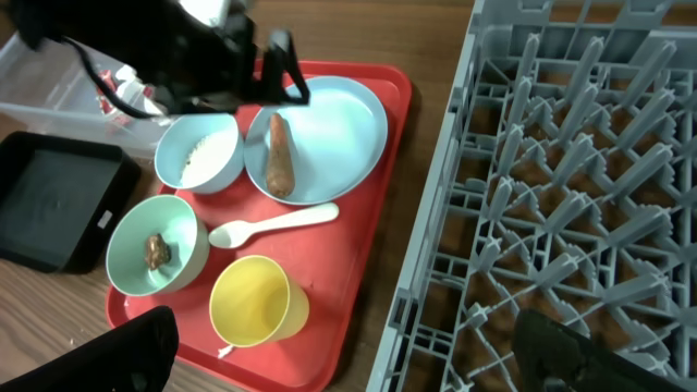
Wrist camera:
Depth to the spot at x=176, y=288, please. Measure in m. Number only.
0.396
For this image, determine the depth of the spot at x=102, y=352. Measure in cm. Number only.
6.7
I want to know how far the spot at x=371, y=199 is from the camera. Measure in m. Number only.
0.403
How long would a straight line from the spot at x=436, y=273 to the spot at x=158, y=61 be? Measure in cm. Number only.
29.7
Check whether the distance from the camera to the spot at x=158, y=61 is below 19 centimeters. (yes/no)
no
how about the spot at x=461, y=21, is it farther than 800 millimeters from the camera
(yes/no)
no
